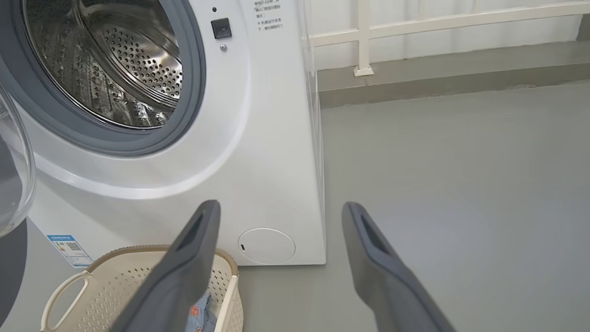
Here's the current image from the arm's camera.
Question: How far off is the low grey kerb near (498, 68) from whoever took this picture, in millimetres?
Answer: Around 1051 mm.

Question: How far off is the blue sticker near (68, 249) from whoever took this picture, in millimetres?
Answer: Around 618 mm.

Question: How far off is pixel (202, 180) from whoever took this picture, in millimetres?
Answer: Around 474 mm.

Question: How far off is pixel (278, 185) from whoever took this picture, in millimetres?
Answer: Around 469 mm.

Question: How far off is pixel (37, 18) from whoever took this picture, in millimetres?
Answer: Around 436 mm.

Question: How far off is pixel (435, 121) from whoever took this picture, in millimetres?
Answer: Around 982 mm.

